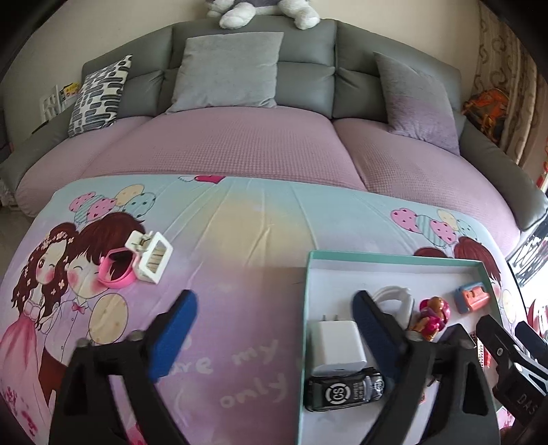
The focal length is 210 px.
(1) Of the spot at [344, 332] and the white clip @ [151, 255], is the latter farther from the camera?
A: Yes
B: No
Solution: A: Yes
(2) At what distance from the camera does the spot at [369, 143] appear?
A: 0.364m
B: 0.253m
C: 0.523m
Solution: C: 0.523m
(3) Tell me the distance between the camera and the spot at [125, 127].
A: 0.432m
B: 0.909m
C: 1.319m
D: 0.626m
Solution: D: 0.626m
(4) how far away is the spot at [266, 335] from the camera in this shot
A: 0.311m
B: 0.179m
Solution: B: 0.179m
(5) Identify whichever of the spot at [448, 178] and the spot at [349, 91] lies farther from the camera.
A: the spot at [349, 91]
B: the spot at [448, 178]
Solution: A: the spot at [349, 91]
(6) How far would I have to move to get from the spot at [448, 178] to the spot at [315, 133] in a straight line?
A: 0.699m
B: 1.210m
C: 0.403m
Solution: C: 0.403m
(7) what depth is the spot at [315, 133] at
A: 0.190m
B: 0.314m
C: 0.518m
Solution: C: 0.518m
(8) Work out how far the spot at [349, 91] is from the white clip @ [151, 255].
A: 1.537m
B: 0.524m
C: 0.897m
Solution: C: 0.897m
